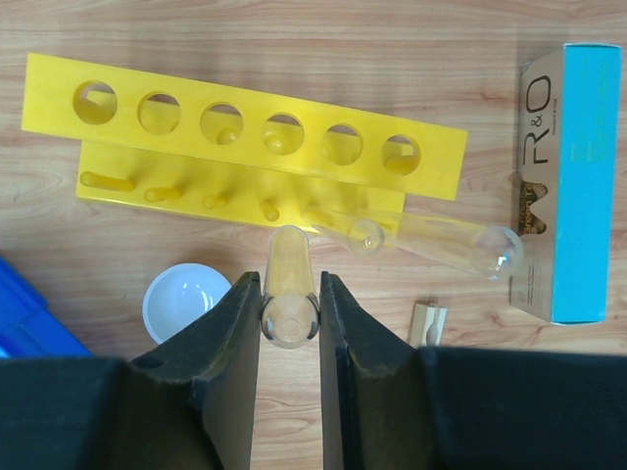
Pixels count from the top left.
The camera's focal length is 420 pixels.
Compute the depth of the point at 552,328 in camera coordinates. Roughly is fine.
14in or so.
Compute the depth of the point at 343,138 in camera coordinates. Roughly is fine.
10in or so.
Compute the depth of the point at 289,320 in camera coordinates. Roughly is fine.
5in or so.
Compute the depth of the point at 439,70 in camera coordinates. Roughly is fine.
13in or so.
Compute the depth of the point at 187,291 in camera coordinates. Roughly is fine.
11in or so.
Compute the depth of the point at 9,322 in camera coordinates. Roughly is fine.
10in or so.
